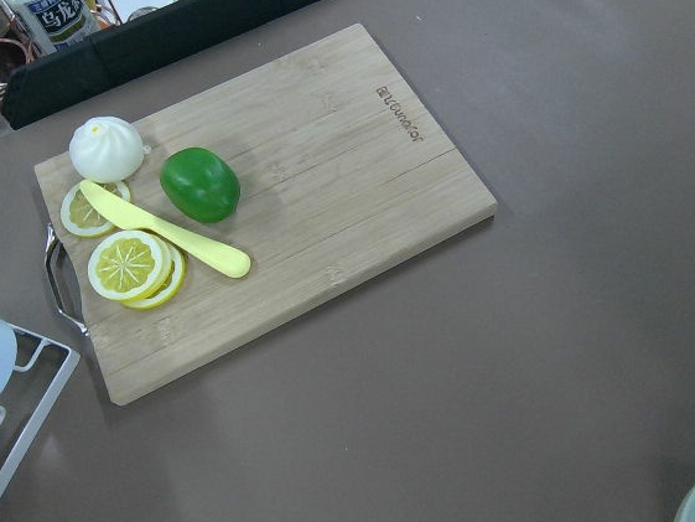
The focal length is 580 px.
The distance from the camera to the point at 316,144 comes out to 50 centimetres.
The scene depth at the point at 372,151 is 50 centimetres.
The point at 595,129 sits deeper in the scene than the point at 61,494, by 10 centimetres.
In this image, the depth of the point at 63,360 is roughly 45 centimetres.
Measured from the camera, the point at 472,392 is 41 centimetres away.
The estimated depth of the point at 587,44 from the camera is 55 centimetres.
